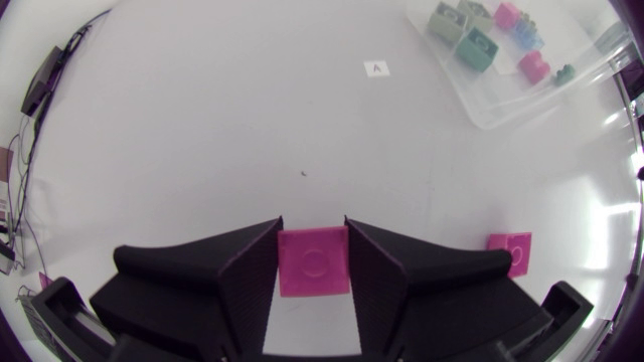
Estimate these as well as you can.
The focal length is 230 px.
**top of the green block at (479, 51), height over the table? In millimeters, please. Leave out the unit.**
24

